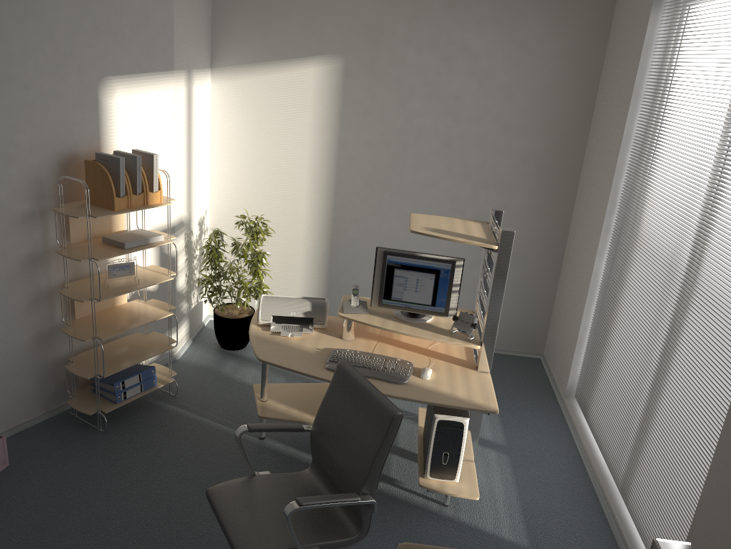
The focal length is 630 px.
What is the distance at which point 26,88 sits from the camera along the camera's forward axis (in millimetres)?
3412

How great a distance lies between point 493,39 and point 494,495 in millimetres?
3237

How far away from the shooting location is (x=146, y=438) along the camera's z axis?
3.92m

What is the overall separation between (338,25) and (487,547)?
3.74 meters

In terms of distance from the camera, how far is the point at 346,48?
191 inches

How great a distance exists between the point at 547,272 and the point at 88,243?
3.55 meters

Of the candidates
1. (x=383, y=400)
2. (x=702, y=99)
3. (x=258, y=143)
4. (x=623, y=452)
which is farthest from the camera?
(x=258, y=143)

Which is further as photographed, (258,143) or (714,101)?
(258,143)

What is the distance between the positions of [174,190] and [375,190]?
1.60m

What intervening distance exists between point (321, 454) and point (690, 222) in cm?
218

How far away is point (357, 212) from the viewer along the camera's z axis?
5272 millimetres

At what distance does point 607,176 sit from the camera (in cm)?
436

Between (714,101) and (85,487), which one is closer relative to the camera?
(714,101)

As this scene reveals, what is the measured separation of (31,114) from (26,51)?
32 centimetres

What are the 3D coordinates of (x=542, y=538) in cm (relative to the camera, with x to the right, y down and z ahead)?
(95, 142, 341)

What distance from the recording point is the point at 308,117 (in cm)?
505

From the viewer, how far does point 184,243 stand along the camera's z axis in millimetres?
4832

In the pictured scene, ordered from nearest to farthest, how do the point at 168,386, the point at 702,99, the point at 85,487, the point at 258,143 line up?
the point at 702,99, the point at 85,487, the point at 168,386, the point at 258,143

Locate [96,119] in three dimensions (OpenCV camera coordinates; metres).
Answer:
(-1.63, -0.93, 3.82)

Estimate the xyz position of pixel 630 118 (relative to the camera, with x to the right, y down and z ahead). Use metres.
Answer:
(1.72, -1.01, 4.11)

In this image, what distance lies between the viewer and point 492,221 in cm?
378

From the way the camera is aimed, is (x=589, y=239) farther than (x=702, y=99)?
Yes

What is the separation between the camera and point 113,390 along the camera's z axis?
402 centimetres
